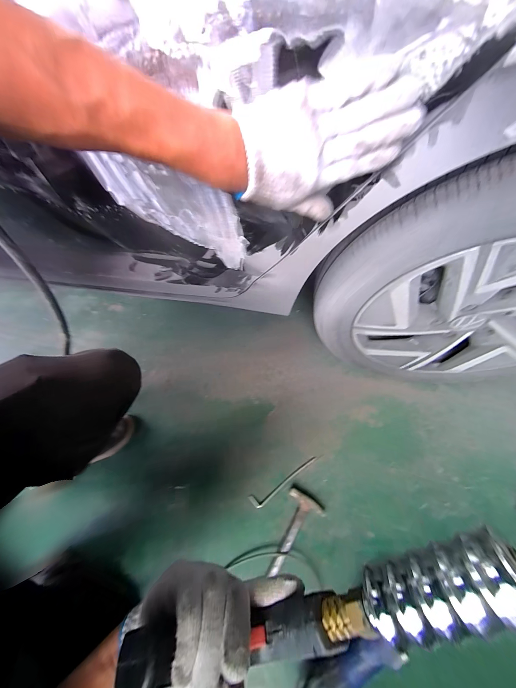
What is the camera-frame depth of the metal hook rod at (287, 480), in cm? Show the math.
Opposite edges: (249, 500), (316, 458)
True size parallel to the image plane ≈ 21.8 cm
Size in the image = √((316 − 249)² + (500 − 458)²) = 79 px
Focal length ≈ 250 px
Distance = focal length × true size ÷ size in the image = 250 × 21.8 ÷ 79 = 69.0 cm
